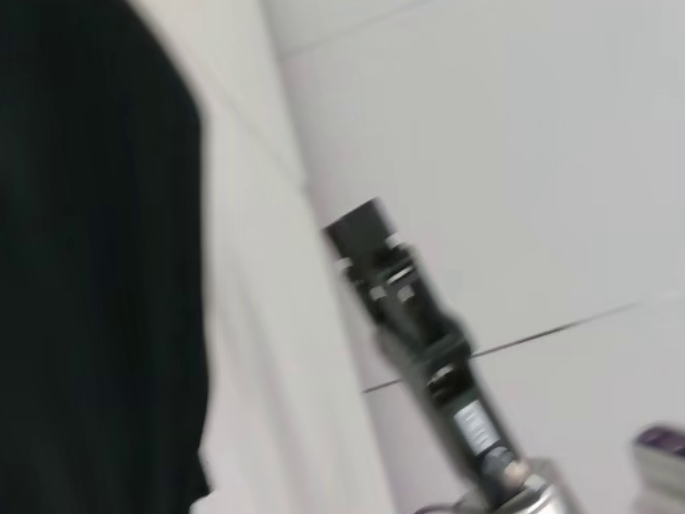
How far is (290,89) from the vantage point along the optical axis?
2.705 ft

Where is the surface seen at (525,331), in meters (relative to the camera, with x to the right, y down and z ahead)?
(0.164, 0.067, 0.740)

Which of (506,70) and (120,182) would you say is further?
(506,70)

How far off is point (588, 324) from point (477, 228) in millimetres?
131

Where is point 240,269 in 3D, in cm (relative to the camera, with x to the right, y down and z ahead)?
(-6.3, 0.8, 50.2)

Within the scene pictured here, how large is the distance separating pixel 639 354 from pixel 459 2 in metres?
0.369

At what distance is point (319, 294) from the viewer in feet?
2.360

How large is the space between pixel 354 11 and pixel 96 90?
0.510 meters

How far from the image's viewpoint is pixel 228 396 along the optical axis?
406 millimetres

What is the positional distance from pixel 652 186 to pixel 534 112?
0.404 ft

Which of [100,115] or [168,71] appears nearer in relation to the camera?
[100,115]

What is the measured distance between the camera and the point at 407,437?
0.744 m

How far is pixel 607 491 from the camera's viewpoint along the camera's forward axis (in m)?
0.705

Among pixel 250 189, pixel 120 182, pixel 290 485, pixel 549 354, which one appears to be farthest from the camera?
pixel 549 354

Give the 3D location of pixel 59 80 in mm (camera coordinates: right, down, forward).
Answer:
(-111, -70, 323)

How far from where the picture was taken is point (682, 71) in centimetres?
74.8

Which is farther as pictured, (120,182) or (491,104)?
(491,104)

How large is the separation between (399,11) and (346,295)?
0.283 metres

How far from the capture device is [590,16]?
771 mm

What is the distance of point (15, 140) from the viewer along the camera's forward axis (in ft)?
0.901

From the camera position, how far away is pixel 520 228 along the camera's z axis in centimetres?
75.5

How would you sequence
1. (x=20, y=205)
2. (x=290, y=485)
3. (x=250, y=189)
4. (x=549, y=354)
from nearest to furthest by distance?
(x=20, y=205), (x=290, y=485), (x=250, y=189), (x=549, y=354)

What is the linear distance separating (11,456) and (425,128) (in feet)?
2.028
